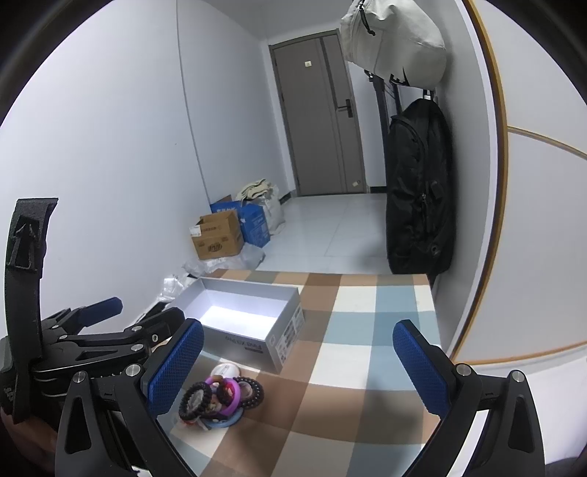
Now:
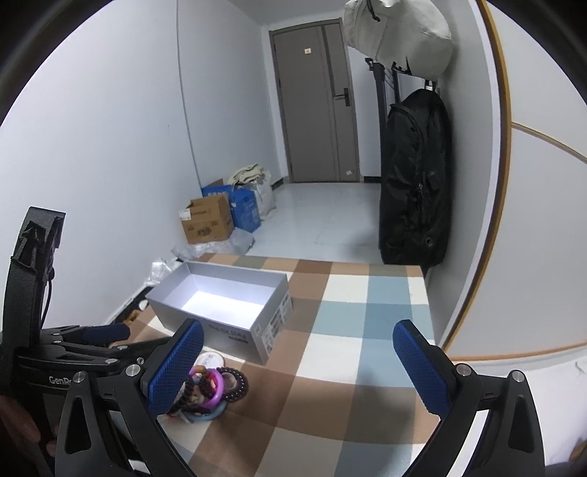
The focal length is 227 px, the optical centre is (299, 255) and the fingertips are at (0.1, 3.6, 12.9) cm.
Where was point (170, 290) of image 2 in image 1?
[185, 306]
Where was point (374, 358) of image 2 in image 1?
[381, 364]
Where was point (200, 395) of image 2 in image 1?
[218, 403]
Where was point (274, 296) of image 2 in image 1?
[287, 309]
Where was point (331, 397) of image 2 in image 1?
[342, 402]
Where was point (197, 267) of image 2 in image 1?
[210, 283]
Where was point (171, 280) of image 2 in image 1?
[186, 296]
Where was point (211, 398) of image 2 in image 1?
[228, 405]
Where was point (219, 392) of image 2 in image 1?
[236, 400]
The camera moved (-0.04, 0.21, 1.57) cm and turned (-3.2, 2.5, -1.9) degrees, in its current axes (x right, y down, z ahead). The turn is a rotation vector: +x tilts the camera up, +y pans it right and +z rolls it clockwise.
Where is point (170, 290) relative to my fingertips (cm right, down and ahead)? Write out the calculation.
Same point in image 1: (185, 306)
Lens distortion: too large to triangulate
Estimated depth ≈ 30.3 cm
Right of the camera ≈ -19.6 cm
Down from the camera ≈ 5.4 cm
Offset = (right, down, depth) - fingertips = (-19.6, 5.4, 30.3) - (0.1, 3.6, 12.9) = (-19.7, 1.8, 17.4) cm
Is that point where the fingertips would close? no
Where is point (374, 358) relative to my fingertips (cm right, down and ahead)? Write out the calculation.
Same point in image 1: (381, 364)
Lens distortion: too large to triangulate
Estimated depth ≈ 21.9 cm
Right of the camera ≈ 8.2 cm
Down from the camera ≈ 11.3 cm
Offset = (right, down, depth) - fingertips = (8.2, 11.3, 21.9) - (0.1, 3.6, 12.9) = (8.1, 7.7, 9.0) cm
Is that point where the fingertips would close? no
